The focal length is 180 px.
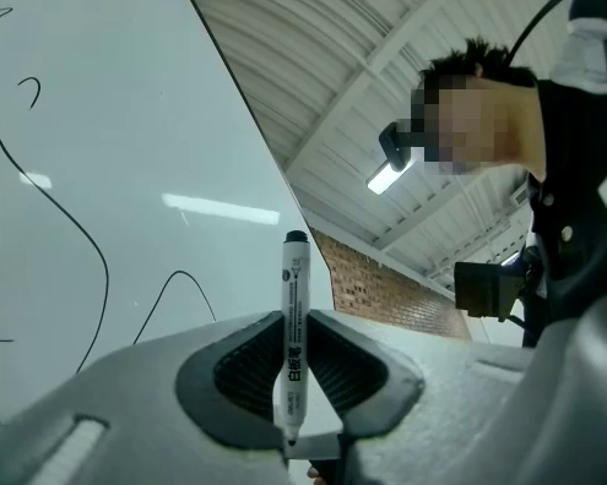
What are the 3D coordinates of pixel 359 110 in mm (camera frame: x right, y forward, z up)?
(483, 1297, 1096)

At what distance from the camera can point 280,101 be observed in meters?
1.261

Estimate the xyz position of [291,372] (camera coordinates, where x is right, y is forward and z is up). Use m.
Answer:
(-0.007, 0.103, -0.081)

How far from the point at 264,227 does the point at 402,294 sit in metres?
2.349

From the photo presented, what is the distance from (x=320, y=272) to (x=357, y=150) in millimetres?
1368

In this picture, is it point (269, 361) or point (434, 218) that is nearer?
point (269, 361)

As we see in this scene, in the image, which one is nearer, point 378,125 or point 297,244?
point 297,244

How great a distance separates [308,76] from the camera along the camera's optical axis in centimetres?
111.9

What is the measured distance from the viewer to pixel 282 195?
491 mm

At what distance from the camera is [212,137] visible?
0.743 feet

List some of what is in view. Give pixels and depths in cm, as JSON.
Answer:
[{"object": "white marker pen", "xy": [291, 337], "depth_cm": 10.5}]

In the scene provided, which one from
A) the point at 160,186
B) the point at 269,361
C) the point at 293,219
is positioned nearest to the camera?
the point at 269,361

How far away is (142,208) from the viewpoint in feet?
0.387

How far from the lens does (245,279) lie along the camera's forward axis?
9.63 inches

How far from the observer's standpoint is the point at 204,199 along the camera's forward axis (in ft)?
0.638

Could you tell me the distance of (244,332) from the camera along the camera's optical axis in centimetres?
8.3

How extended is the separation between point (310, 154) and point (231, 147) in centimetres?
144.0

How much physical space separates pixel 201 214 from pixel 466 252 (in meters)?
3.718
